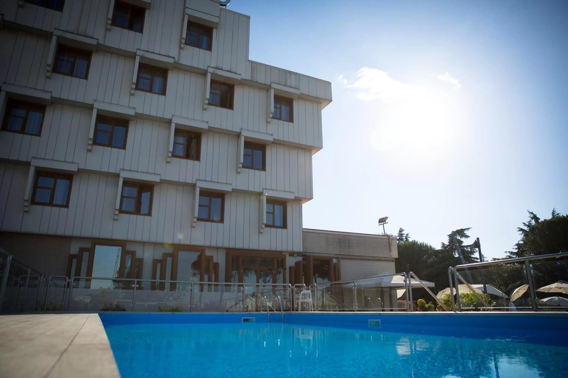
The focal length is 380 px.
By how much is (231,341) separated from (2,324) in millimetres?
4655

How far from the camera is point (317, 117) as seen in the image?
67.1 feet

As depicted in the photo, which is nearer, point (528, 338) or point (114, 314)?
point (528, 338)

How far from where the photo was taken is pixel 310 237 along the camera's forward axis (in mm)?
19562

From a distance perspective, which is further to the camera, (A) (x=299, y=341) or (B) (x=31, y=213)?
(B) (x=31, y=213)

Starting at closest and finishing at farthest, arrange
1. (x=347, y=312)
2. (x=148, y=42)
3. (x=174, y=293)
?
1. (x=347, y=312)
2. (x=174, y=293)
3. (x=148, y=42)

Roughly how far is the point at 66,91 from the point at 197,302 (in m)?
9.89

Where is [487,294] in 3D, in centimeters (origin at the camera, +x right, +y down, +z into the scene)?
(414, 215, 770)

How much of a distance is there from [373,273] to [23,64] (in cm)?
1871

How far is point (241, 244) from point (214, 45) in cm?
977

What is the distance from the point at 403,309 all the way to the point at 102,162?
12467mm

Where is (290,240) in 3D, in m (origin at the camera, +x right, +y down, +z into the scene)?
(0.32, 2.48, 18.33)

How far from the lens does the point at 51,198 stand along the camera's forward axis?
1460 centimetres

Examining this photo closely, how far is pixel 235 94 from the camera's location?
18.7 meters

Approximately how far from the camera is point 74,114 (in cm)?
1552

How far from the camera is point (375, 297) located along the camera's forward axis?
11.6 metres

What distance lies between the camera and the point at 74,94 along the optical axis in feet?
50.2

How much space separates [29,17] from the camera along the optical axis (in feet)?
49.0

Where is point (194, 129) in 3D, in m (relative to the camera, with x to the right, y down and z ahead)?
(-4.07, -2.72, 17.27)

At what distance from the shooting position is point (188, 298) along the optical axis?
1364cm

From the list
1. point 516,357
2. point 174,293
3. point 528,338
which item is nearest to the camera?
point 516,357

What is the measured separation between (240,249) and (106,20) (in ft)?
37.6

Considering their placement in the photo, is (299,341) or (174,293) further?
(174,293)
